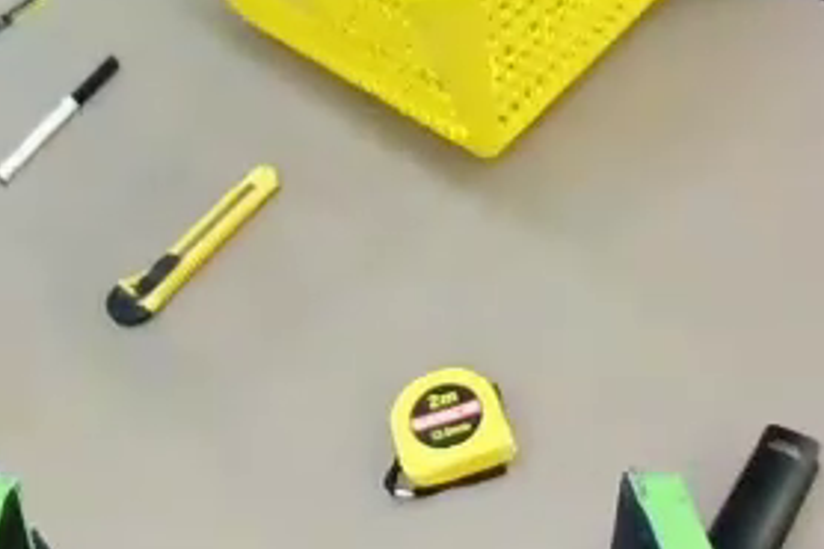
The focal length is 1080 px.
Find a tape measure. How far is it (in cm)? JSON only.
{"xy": [449, 422], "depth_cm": 54.7}
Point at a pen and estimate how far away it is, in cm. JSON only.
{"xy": [75, 102], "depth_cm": 84.6}
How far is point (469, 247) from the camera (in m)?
0.641
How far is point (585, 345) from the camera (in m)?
0.574
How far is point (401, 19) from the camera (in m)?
0.573
